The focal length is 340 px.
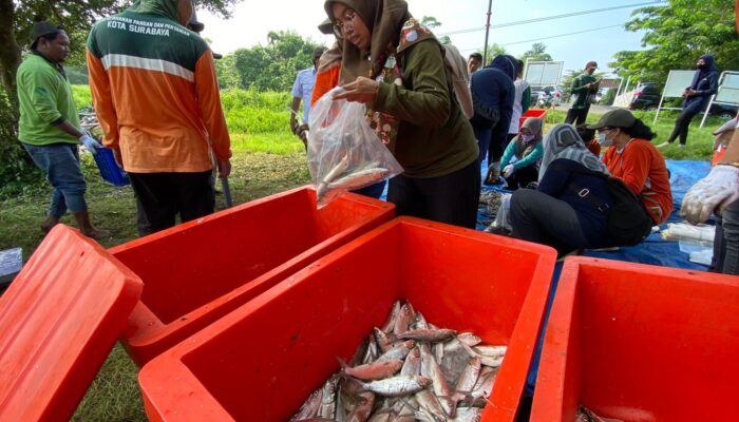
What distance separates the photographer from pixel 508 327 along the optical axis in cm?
156

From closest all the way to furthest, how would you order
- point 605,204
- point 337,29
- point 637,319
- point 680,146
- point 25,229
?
point 637,319 < point 337,29 < point 605,204 < point 25,229 < point 680,146

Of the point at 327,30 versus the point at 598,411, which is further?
the point at 327,30

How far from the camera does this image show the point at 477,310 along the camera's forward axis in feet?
5.45

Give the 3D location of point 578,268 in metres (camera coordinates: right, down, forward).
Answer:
(0.83, 0.23, 1.35)

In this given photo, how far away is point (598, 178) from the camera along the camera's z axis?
2.62 m

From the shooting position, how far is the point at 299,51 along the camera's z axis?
34375mm

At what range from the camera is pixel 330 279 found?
1.41 metres

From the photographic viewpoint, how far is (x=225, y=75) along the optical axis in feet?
109

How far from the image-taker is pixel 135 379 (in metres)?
2.13

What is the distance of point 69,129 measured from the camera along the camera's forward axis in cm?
342

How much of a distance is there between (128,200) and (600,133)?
633cm

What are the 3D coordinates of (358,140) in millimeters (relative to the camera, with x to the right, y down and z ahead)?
(-55, -349, 1694)

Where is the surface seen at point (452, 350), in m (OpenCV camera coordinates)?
(0.39, 0.65, 1.59)

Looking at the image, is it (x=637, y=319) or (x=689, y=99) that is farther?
(x=689, y=99)

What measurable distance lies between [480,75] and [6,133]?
25.0 ft

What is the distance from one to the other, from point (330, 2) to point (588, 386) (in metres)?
2.11

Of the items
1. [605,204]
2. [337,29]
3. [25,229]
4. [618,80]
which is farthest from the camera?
[618,80]

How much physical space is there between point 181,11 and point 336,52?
3.71 ft

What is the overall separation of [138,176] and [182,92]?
0.64 meters

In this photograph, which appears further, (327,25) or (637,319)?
(327,25)

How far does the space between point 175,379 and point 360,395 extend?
2.50 ft

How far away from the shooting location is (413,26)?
159 cm
